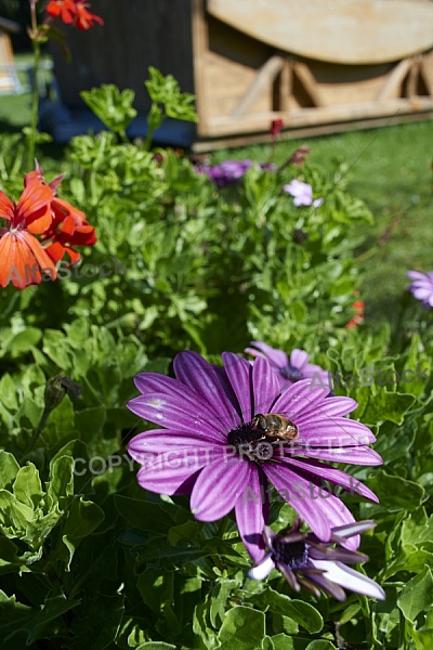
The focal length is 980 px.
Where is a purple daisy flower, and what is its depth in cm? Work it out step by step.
Location: (245, 446)
Edges: (128, 405), (375, 496)
Size in the image = √((375 - 128)² + (496 - 405)²) = 263 px
Physical size ≈ 6.5 cm
Depth = focal length · physical size / size in the image = 980 · 6.5 / 263 = 24.2 cm
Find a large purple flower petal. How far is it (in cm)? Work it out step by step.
Location: (176, 414)
Edges: (131, 400), (221, 427)
Size in the image = √((221 - 131)² + (427 - 400)²) = 94 px
Physical size ≈ 2.3 cm
Depth = focal length · physical size / size in the image = 980 · 2.3 / 94 = 24.0 cm
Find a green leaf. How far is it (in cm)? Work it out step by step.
Location: (289, 609)
Edges: (254, 594), (323, 624)
Size in the image = √((323 - 254)² + (624 - 594)²) = 75 px
Physical size ≈ 2.1 cm
Depth = focal length · physical size / size in the image = 980 · 2.1 / 75 = 27.4 cm
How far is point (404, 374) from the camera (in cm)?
35.7
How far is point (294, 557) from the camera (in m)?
0.227
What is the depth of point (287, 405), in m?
0.259
